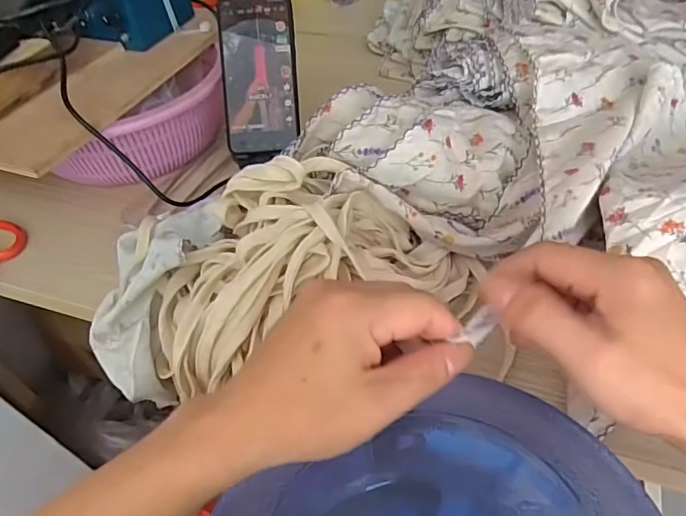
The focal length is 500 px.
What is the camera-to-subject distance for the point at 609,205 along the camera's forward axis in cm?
35.1

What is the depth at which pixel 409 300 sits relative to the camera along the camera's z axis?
0.800 feet

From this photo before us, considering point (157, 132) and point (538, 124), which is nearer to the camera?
point (538, 124)

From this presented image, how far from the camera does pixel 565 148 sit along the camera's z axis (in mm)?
377

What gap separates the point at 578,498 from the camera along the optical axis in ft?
0.822

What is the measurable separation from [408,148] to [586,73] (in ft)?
0.602

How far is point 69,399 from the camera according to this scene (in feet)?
3.426

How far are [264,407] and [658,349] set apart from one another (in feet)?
0.585

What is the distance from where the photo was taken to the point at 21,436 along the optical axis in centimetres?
76.2

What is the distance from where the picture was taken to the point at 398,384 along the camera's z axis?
241mm

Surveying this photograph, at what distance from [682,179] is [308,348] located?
298 millimetres

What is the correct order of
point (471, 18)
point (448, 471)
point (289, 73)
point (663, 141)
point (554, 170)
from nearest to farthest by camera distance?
point (448, 471), point (554, 170), point (663, 141), point (289, 73), point (471, 18)

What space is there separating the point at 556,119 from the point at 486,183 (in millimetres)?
87

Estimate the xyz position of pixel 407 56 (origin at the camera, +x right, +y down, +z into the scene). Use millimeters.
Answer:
(88, -276, 697)

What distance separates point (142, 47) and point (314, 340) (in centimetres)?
50.4

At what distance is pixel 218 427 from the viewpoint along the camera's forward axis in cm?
23.1

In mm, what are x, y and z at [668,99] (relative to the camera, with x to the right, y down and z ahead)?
(268, -130, 411)

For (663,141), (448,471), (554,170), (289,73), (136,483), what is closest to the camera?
(136,483)

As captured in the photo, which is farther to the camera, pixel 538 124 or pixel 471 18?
pixel 471 18

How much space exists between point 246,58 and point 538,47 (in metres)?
0.281

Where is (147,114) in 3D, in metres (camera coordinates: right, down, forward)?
(-0.199, -0.146, 0.525)

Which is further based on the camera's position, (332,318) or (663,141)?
(663,141)

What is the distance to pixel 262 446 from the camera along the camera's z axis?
226mm
